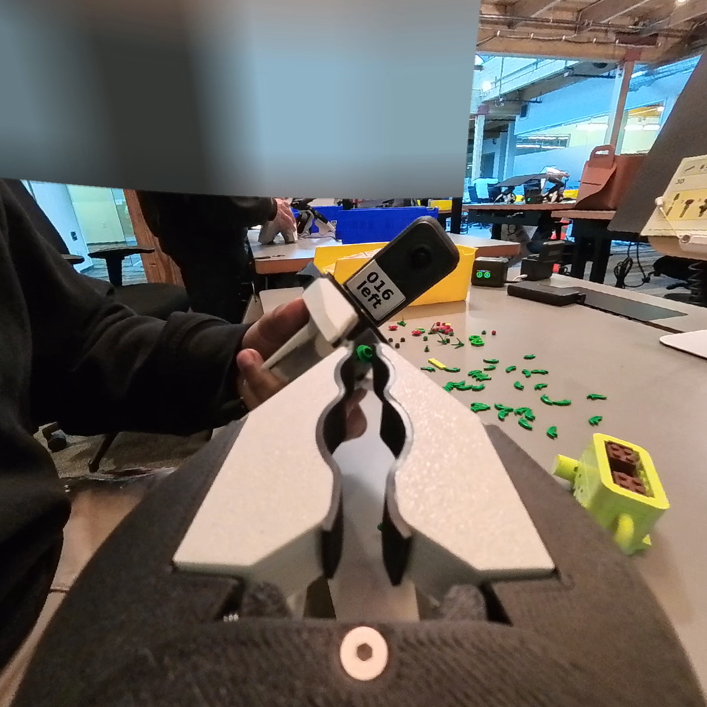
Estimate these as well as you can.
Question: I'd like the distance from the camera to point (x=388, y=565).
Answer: 19.2 cm

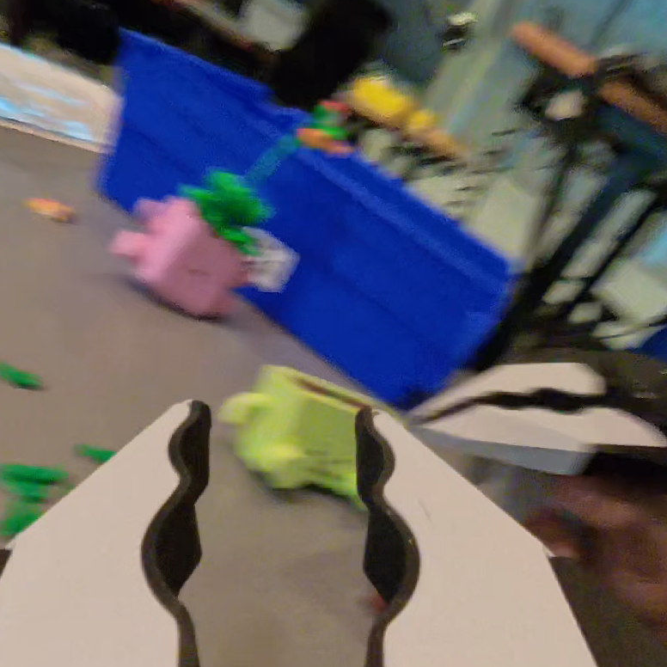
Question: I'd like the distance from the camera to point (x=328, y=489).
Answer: 33.3 cm

